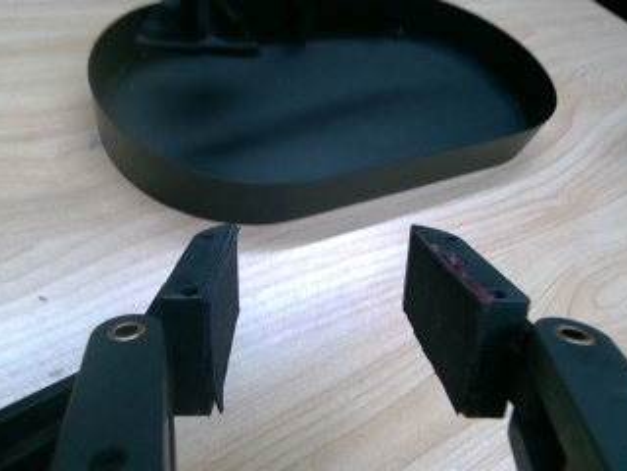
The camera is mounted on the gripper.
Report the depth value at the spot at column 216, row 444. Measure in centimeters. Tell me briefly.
Looks like 14 centimeters.
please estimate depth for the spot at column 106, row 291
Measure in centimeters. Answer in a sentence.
The depth is 16 centimeters.
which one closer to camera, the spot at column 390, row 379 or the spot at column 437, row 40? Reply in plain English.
The spot at column 390, row 379, by the look of it.
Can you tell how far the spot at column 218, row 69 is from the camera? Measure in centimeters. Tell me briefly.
26 centimeters.
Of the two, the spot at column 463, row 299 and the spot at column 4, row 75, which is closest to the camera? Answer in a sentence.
The spot at column 463, row 299 is closer to the camera.
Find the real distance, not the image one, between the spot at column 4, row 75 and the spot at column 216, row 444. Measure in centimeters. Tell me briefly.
Estimated: 22 centimeters.
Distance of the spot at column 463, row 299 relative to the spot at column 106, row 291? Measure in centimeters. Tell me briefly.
Close to 14 centimeters.
